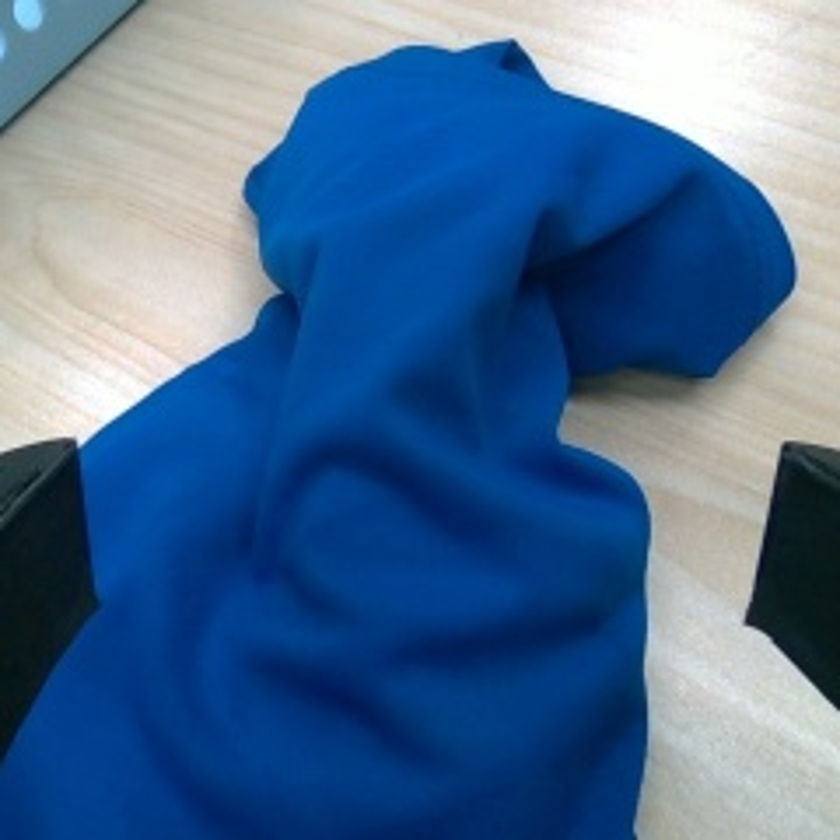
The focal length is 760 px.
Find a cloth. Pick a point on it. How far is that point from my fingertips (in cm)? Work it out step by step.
Where the fingertips would meet: pixel (408, 464), depth ≈ 11.2 cm
Cloth: pixel (351, 666), depth ≈ 10.4 cm
Ahead = object depth - fingertip depth = 10.4 - 11.2 = -0.8 cm
Right of the fingertips ≈ -0.8 cm
Down from the fingertips ≈ 2.7 cm
Straight-line distance = √(ahead² + right² + down²) = √((-0.8)² + (-0.8)² + 2.7²) = 2.9 cm
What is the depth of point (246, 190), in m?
0.184
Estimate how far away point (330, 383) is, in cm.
11.4
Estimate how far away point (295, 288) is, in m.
0.139
